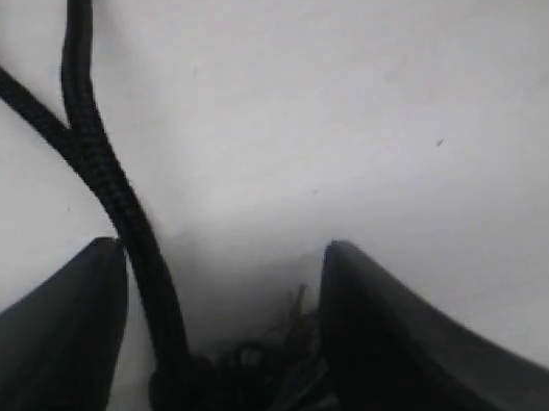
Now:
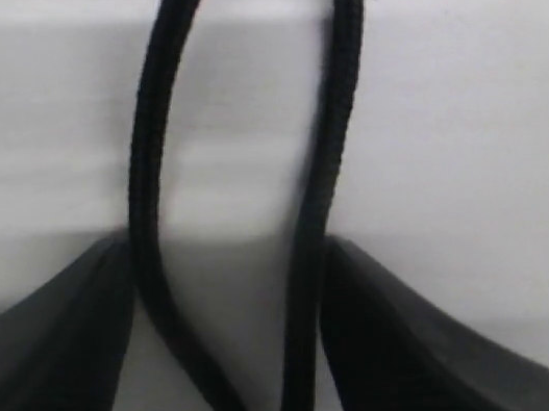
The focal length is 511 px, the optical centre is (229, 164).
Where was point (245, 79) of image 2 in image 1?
out of view
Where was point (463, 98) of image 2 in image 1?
out of view
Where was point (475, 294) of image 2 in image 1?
out of view
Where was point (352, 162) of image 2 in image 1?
out of view
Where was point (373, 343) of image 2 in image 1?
on the gripper
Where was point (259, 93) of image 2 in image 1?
out of view
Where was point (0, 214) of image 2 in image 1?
out of view
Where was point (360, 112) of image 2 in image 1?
out of view
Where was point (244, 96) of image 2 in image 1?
out of view
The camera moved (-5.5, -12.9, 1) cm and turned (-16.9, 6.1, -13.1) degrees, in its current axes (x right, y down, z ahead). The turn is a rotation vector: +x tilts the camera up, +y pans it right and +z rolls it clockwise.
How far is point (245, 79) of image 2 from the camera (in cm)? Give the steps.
Match in image 1: out of view, so can't triangulate
Depth ≈ 11.9 cm
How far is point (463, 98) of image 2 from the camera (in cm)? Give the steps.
Match in image 1: out of view, so can't triangulate
Depth ≈ 11.9 cm
